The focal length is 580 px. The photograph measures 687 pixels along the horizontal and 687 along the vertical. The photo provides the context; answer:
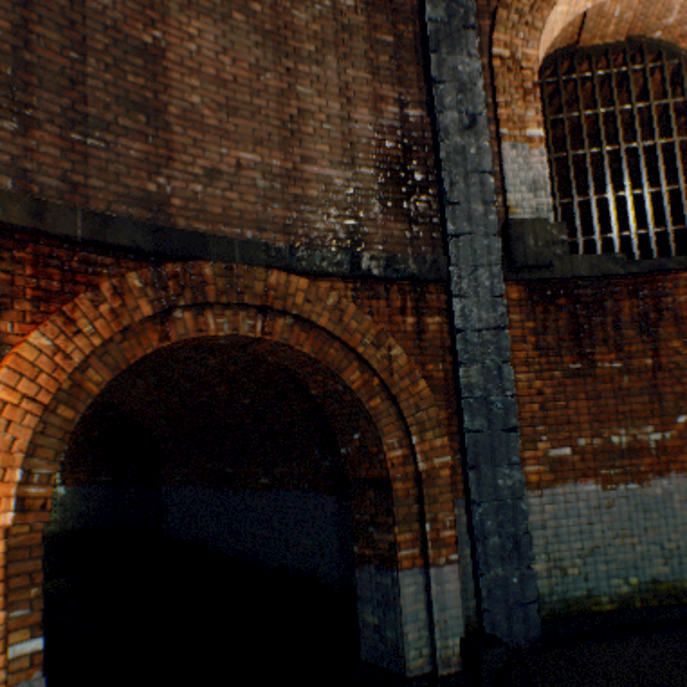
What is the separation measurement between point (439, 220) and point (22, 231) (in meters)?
4.25

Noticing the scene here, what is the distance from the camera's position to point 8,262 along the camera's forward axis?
464 cm

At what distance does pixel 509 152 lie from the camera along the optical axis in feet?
23.2

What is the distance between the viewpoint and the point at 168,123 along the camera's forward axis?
18.9 feet

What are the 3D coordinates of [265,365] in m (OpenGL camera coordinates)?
(-1.10, -0.34, -8.76)

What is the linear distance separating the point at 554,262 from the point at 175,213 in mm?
4324

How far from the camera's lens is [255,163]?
619 cm

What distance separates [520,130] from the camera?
23.4 feet

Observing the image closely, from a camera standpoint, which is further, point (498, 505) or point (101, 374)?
point (498, 505)

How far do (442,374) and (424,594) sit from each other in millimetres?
2429

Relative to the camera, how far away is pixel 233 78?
6.25 m

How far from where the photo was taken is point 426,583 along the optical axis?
6.10 meters

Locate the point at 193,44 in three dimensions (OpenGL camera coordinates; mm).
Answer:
(-1440, 2965, -6067)

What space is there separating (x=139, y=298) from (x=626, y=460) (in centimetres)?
560

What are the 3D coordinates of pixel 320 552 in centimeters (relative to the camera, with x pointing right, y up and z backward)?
(-31, -322, -880)

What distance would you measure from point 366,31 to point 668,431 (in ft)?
19.8

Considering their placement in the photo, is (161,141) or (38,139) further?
(161,141)

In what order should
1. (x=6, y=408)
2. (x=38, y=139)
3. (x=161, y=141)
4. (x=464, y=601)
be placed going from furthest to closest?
(x=464, y=601) → (x=161, y=141) → (x=38, y=139) → (x=6, y=408)

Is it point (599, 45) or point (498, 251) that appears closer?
point (498, 251)

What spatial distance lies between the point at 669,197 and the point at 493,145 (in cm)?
1155

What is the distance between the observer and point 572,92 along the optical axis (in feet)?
37.9

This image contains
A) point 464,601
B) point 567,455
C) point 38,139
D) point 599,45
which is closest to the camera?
point 38,139

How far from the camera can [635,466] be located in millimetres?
6531
